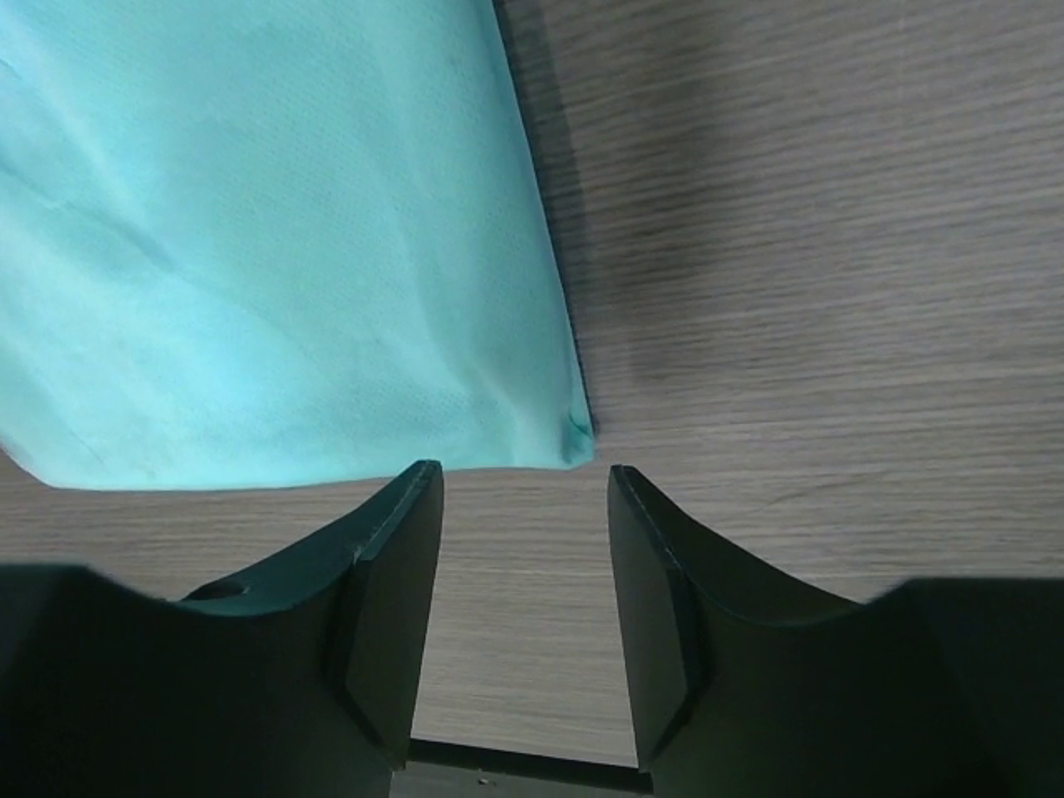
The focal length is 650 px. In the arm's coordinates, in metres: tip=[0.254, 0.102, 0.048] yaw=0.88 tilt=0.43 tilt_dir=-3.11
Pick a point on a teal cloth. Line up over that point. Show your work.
Teal cloth: pixel (278, 275)
Going straight down, the gripper lands at: (548, 425)
Error right in the picture ≈ -0.072 m
Error up in the picture ≈ 0.032 m
Picture right, in the arm's axes = (cos(yaw), sin(yaw)) = (cos(0.88), sin(0.88)) = (0.637, 0.771)
Picture up, in the arm's axes = (-sin(yaw), cos(yaw)) = (-0.771, 0.637)
Move = error right × picture right + error up × picture up = -0.072 × (0.637, 0.771) + 0.032 × (-0.771, 0.637) = (-0.071, -0.035) m
Goal = tip + move = (0.254, 0.102) + (-0.071, -0.035) = (0.183, 0.067) m
Distance to move = √((-0.071)² + (-0.035)²) = 0.079 m
Lined up before the move (within 0.02 m)? 0.079 ≥ 0.02, so no
